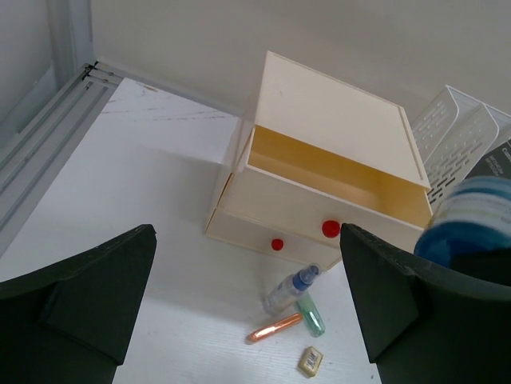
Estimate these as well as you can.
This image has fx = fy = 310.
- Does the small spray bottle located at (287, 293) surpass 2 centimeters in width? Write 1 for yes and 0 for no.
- 1
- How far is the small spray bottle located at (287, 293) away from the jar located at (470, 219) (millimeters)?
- 265 millimeters
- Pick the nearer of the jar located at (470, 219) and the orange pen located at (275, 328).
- the jar
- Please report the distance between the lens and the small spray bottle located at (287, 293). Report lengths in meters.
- 0.409 meters
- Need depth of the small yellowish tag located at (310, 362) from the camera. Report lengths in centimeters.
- 43.2 centimeters
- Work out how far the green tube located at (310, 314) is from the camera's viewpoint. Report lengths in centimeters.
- 47.5 centimeters
